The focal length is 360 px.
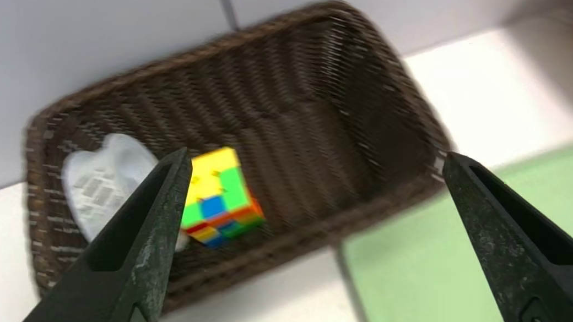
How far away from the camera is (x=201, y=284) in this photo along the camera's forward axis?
0.227 m

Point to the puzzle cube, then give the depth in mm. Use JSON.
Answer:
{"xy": [219, 197], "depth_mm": 279}

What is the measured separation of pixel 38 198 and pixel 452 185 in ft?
0.926

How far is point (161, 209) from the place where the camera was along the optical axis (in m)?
0.093

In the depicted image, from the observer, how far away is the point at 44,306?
66 mm

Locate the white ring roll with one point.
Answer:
[99, 184]

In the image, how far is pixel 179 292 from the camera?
0.743 feet

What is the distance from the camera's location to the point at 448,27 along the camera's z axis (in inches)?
15.31

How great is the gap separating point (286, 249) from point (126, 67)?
21.3cm

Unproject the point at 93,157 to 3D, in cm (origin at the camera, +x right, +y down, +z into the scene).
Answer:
(-14.7, -0.2, 27.3)

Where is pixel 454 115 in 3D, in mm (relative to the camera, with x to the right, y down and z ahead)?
(178, -48, 374)

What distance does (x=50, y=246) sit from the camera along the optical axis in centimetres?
25.1

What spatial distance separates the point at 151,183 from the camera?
101 mm

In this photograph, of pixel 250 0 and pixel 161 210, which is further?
pixel 250 0

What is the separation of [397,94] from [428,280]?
159 millimetres

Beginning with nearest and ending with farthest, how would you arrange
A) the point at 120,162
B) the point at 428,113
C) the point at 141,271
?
the point at 141,271 < the point at 428,113 < the point at 120,162

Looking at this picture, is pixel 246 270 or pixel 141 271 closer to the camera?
pixel 141 271

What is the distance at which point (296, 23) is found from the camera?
0.309m

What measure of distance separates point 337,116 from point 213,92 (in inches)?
5.05
